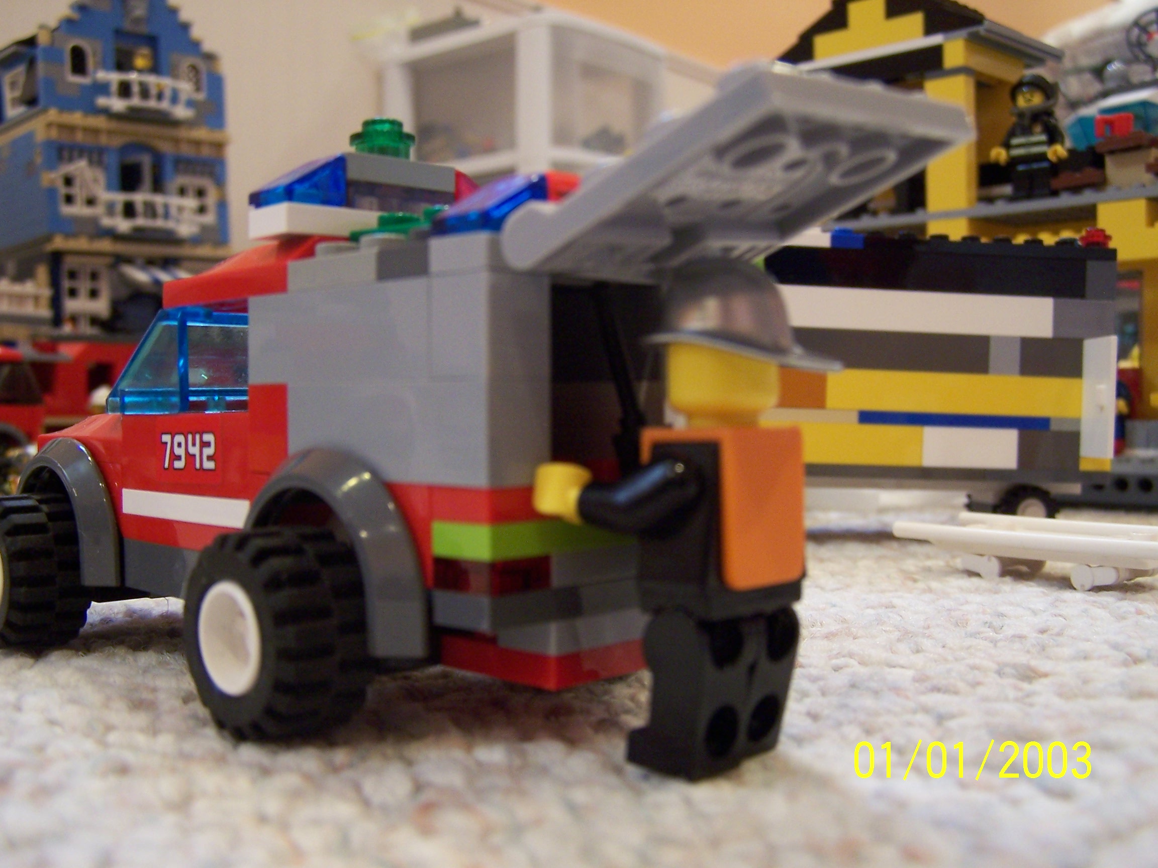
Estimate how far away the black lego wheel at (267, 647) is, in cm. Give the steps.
Edges: (278, 528), (278, 740)
Physical span ~ 2.1 cm
Apparent span = 740 - 528 = 212 px
Focal length ~ 1270 px
Distance from the camera = focal length * physical span / apparent span = 1270 * 2.1 / 212 = 12.6 cm
